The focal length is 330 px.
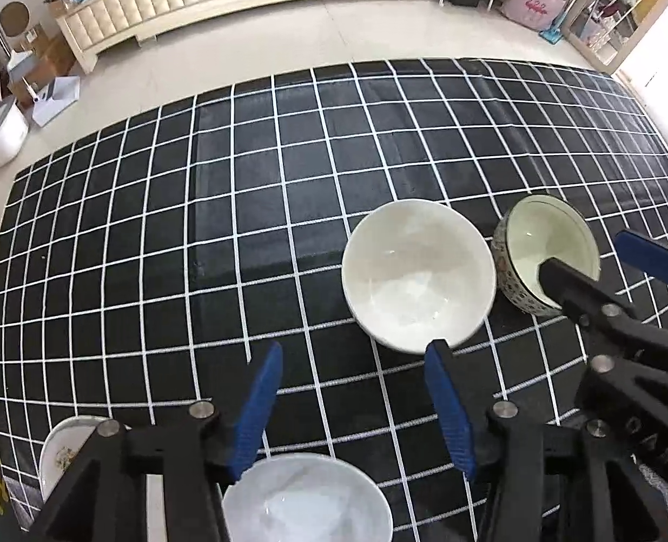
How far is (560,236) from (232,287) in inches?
12.05

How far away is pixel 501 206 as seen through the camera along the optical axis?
30.8 cm

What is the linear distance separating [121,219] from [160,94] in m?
0.95

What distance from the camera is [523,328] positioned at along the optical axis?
0.881ft

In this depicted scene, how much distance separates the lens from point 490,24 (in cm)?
112.6

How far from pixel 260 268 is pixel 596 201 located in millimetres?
401

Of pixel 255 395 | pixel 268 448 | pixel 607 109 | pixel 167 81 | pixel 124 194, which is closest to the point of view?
pixel 255 395

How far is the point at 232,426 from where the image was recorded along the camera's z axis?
0.259ft

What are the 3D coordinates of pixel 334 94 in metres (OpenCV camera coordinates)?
(-0.001, -0.209, 0.355)

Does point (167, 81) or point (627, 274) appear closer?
point (627, 274)

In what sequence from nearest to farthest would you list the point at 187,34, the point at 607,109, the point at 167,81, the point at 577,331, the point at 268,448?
1. the point at 268,448
2. the point at 577,331
3. the point at 607,109
4. the point at 167,81
5. the point at 187,34

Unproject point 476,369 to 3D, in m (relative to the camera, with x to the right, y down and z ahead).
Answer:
(0.122, 0.087, 0.259)

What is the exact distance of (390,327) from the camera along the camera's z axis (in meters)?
0.26

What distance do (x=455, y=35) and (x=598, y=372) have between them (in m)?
1.49

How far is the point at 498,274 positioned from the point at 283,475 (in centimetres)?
23.7

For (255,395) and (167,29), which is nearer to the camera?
(255,395)

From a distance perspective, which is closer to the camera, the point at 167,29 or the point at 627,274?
the point at 627,274

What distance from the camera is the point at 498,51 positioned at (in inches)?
41.48

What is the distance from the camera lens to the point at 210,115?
1.143 ft

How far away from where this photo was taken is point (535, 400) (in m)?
0.25

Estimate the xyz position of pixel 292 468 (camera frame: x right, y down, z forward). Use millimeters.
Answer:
(-34, 153, 222)

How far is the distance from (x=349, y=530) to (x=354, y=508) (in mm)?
23

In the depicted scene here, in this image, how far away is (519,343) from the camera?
10.39 inches
